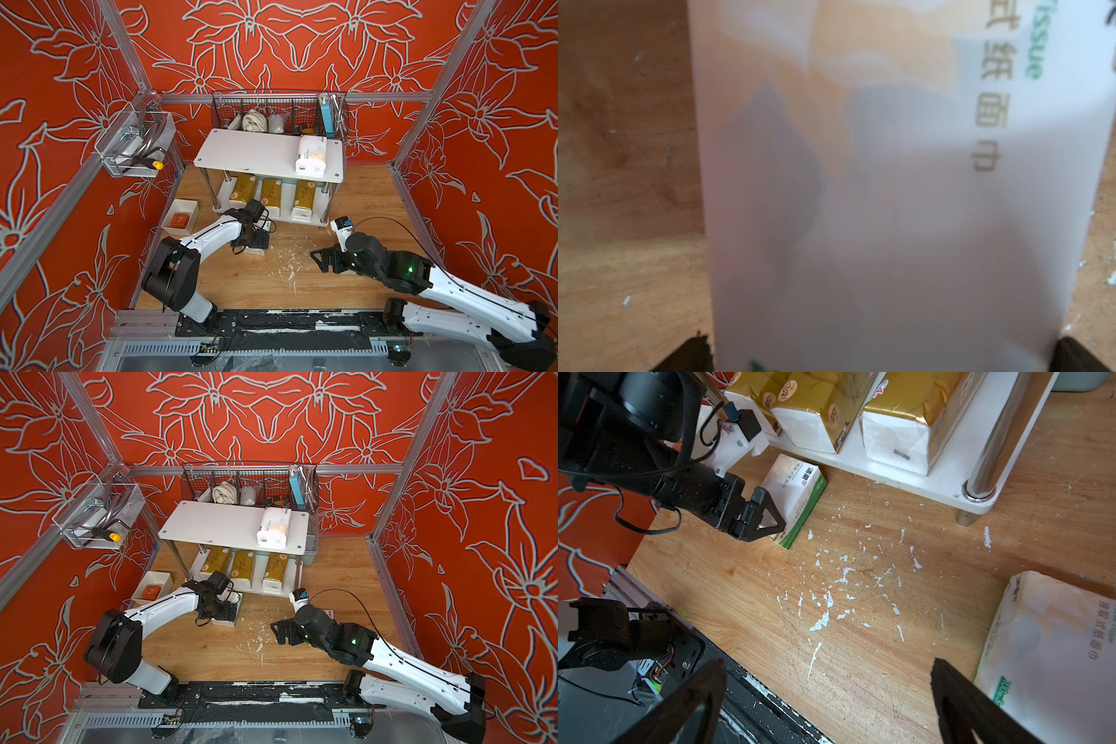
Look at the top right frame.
> Estimate the left/right move needed to align the gripper with the near-shelf pack at (900,127). Use centimetres. Leave out the unit. Count right as positive.
+0.5
> How far off is the near-shelf pack at (900,127) from whoever took this picture? Use centimetres. Leave out the unit.
6.4
> Tell me whether the hand should shift up or down, as the wrist camera sees it, to point at the near-shelf pack at (900,127).
up
